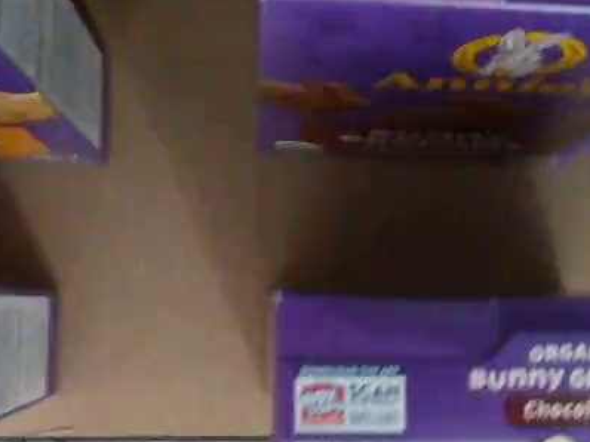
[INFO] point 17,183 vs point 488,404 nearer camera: point 488,404
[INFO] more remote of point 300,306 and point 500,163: point 500,163
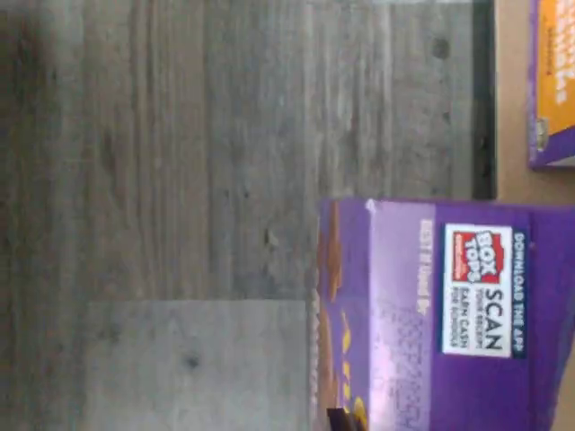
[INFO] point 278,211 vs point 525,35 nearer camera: point 525,35
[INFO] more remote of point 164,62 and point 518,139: point 164,62
